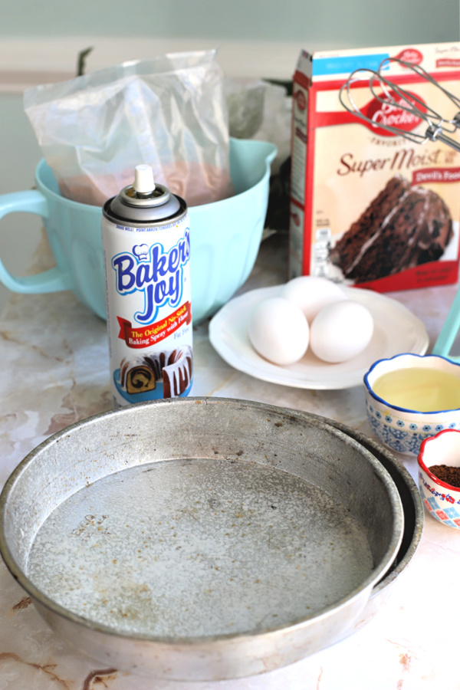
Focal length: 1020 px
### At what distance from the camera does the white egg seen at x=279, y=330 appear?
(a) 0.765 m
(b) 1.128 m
(a) 0.765 m

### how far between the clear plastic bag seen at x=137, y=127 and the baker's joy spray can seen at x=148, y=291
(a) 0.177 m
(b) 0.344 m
(a) 0.177 m

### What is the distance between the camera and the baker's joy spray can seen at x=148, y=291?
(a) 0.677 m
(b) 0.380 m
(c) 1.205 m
(a) 0.677 m

